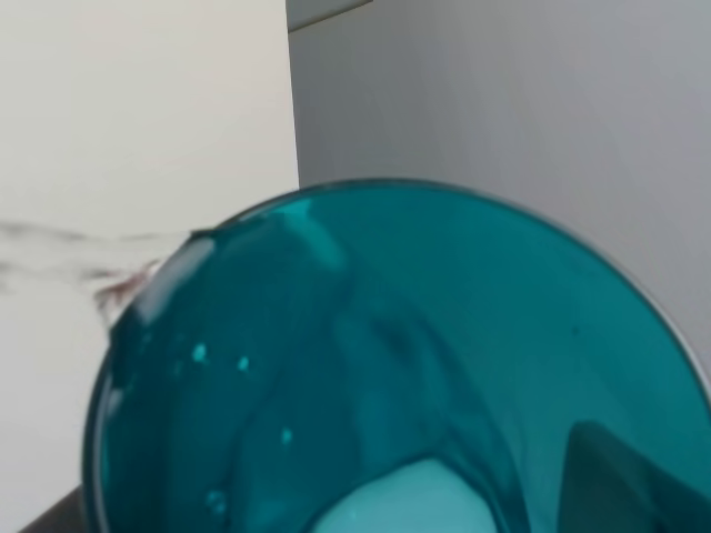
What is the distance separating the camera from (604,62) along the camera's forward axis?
359mm

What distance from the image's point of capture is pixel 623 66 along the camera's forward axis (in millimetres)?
354

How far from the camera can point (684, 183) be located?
1.164 feet

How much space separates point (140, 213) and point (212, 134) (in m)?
0.059

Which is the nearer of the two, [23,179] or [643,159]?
[23,179]

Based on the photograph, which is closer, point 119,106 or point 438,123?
point 119,106

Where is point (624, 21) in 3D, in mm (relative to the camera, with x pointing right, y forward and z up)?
(136, 349, 126)

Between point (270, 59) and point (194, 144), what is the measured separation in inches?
2.99

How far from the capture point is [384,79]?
1.390ft

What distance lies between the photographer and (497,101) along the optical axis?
394 millimetres

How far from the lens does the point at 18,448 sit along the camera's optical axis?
0.777ft

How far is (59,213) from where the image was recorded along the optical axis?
0.835ft

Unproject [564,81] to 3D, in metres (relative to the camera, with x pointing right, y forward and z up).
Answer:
(0.113, 0.373, 0.102)

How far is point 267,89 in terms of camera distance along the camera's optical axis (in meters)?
0.353

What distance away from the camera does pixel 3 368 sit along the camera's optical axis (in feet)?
0.770

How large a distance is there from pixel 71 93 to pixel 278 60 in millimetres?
127

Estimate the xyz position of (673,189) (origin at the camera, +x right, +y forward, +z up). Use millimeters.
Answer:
(166, 359, 41)

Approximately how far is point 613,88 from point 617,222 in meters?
0.072

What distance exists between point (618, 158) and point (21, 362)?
0.304 meters

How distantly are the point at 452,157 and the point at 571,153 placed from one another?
6.9 cm

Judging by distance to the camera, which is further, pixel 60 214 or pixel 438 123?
pixel 438 123
